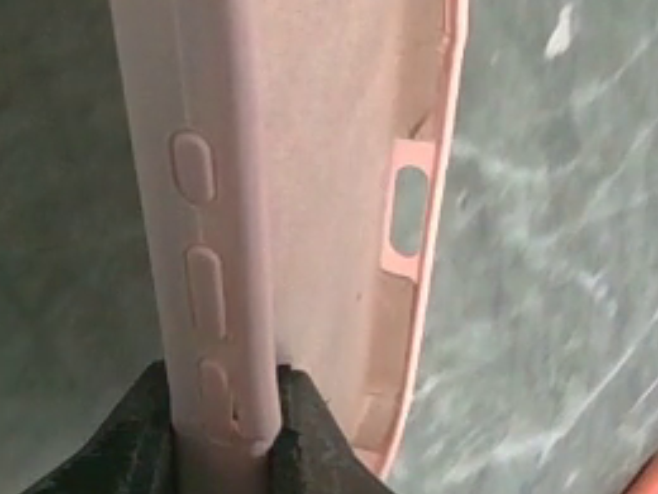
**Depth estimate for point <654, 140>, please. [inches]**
Approx. 12.8 inches.

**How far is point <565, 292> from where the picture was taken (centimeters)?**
Approx. 31.5 centimeters.

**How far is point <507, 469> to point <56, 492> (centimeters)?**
Approx. 25.2 centimeters.

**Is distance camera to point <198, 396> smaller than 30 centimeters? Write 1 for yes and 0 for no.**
1

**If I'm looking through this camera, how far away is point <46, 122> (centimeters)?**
Approx. 15.2 centimeters.

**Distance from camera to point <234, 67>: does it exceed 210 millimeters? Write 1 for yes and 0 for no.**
0

